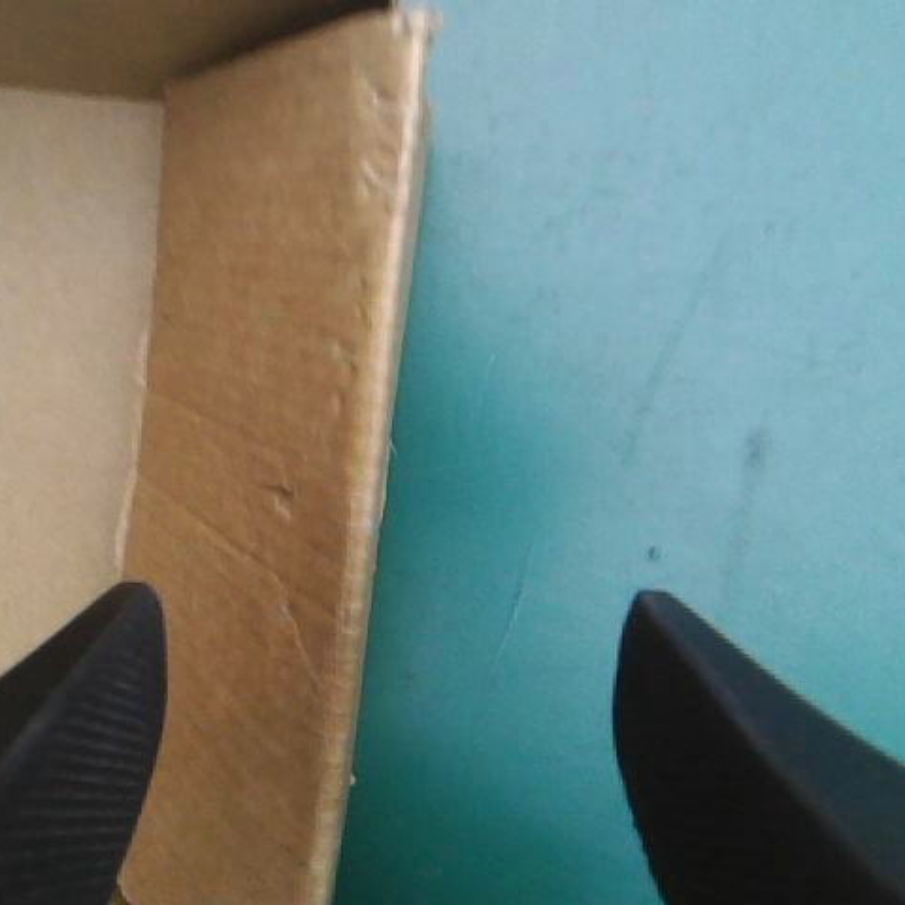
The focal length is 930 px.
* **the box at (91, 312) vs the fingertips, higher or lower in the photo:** Higher
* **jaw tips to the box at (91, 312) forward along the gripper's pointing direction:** 13.9 cm
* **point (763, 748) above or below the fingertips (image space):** Below
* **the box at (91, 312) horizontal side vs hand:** Left
